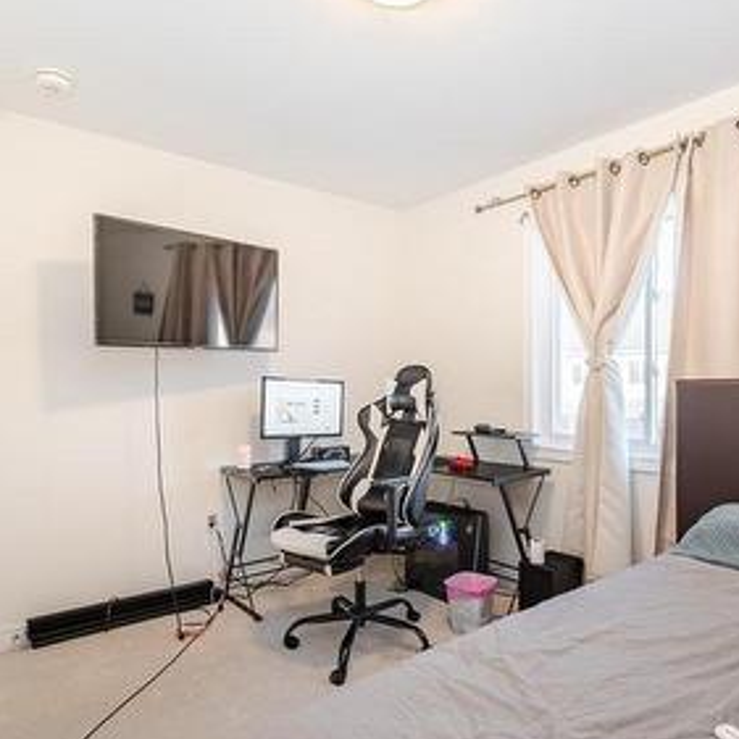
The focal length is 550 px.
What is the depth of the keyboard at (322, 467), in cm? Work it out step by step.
Edges: (287, 466), (349, 466)
Real span ≈ 33.6 cm
Apparent span = 349 - 287 = 62 px
Distance = focal length · real span / apparent span = 550 · 33.6 / 62 = 298.1 cm
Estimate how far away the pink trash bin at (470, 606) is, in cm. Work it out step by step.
Edges: (469, 571), (469, 632)
Real span ≈ 28.1 cm
Apparent span = 632 - 571 = 61 px
Distance = focal length · real span / apparent span = 550 · 28.1 / 61 = 253.4 cm
